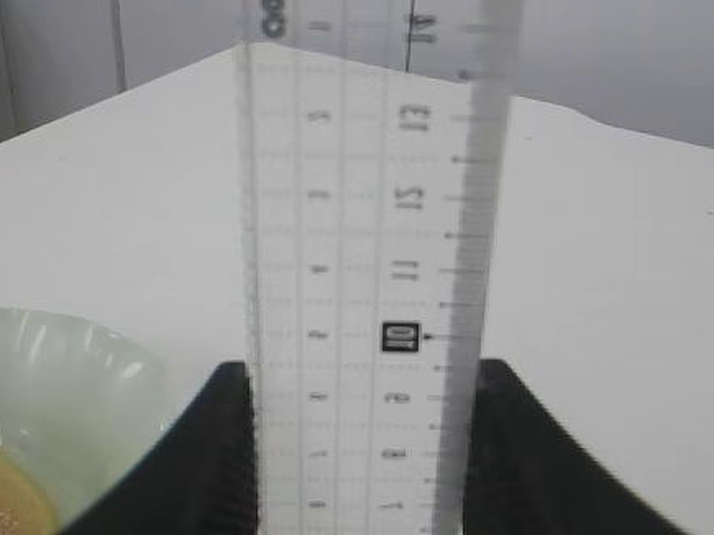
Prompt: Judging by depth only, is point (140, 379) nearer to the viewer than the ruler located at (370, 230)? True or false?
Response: false

